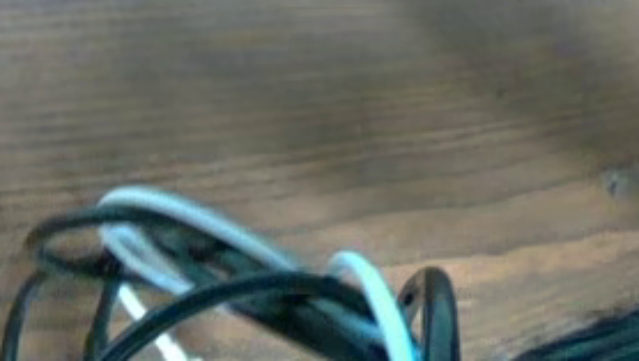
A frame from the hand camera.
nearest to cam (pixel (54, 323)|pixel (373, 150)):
Pixel (54, 323)
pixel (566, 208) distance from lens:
15 inches
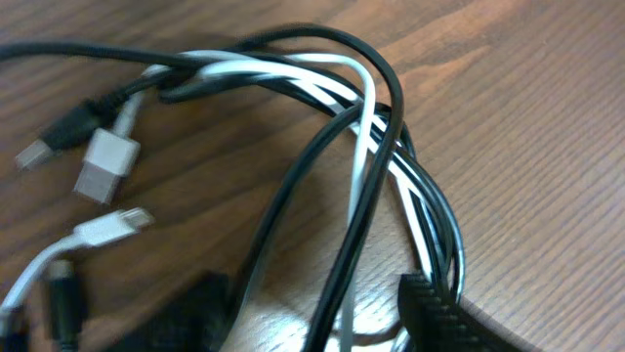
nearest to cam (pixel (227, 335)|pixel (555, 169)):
Pixel (227, 335)
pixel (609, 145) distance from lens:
6 inches
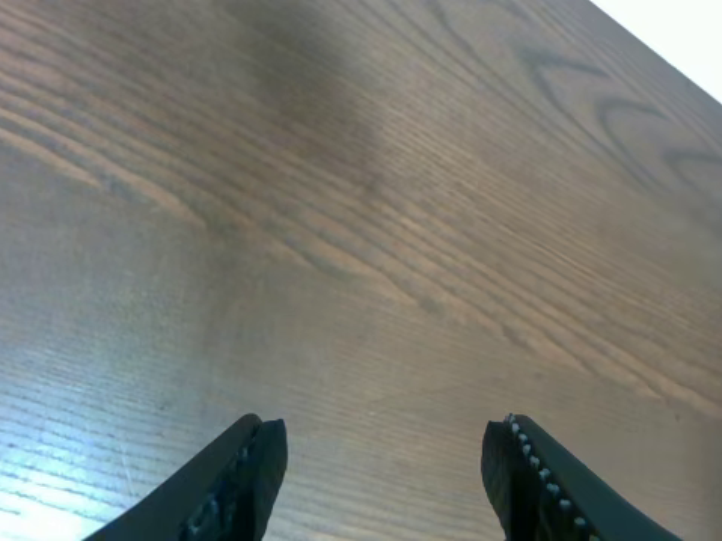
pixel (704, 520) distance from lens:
19 inches
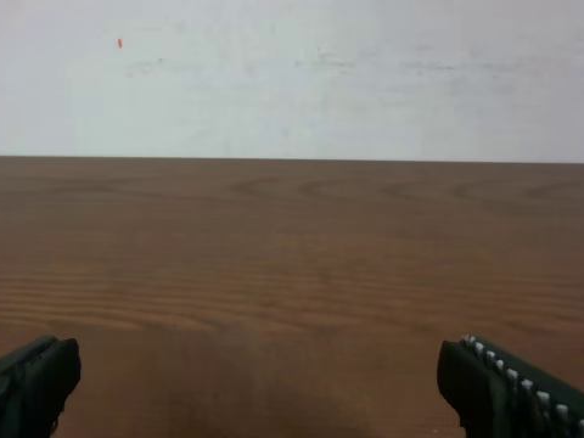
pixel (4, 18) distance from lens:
19 inches
